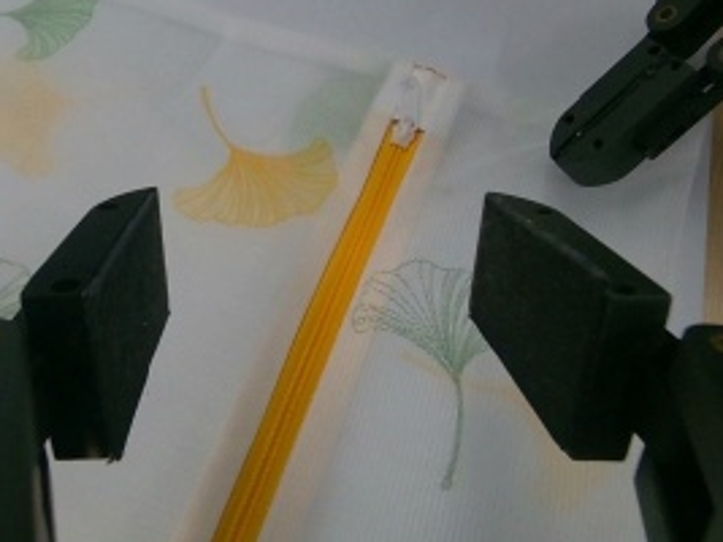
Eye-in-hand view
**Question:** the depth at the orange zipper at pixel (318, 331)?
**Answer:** about 167 millimeters

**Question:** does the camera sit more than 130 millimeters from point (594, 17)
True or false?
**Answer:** true

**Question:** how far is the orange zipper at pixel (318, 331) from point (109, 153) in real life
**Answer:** about 92 millimeters

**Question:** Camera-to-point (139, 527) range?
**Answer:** about 135 millimeters

